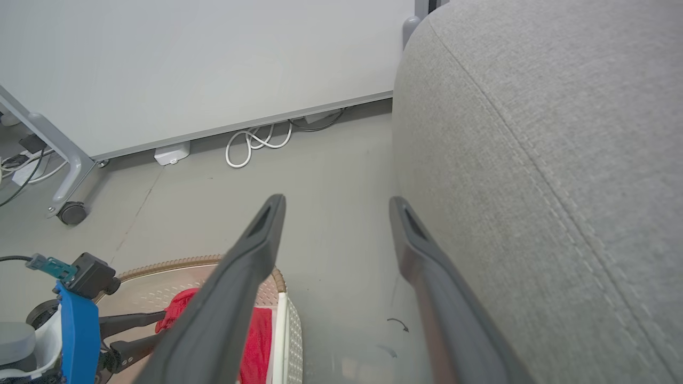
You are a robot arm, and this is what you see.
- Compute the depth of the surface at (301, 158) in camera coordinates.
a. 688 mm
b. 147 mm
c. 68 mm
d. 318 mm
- a
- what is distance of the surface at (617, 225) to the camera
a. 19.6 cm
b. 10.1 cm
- b
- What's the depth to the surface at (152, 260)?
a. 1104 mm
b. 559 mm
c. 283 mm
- b
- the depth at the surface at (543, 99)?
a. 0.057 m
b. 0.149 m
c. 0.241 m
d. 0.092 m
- b
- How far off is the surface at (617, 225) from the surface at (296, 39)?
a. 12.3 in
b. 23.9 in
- b
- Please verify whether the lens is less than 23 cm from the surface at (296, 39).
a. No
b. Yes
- a
